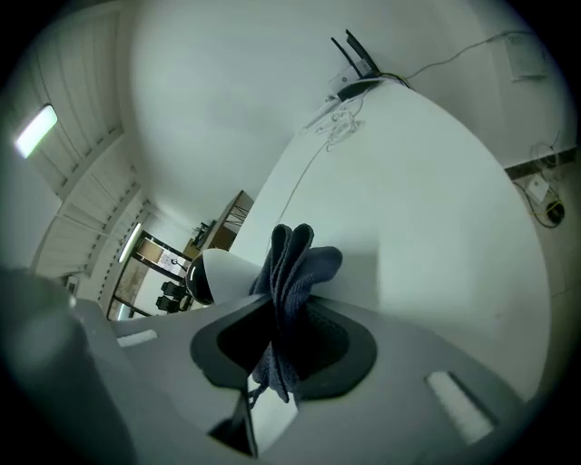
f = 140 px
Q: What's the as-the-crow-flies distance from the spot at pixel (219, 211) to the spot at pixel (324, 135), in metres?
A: approx 2.113m
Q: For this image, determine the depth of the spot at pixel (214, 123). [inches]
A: I'd say 33.0in.
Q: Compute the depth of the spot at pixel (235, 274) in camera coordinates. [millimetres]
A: That's 134mm.
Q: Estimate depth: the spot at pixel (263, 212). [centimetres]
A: 38.7cm, roughly.
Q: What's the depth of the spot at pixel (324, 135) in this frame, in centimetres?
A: I'd estimate 36.0cm.
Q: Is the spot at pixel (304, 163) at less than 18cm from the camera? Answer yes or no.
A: No
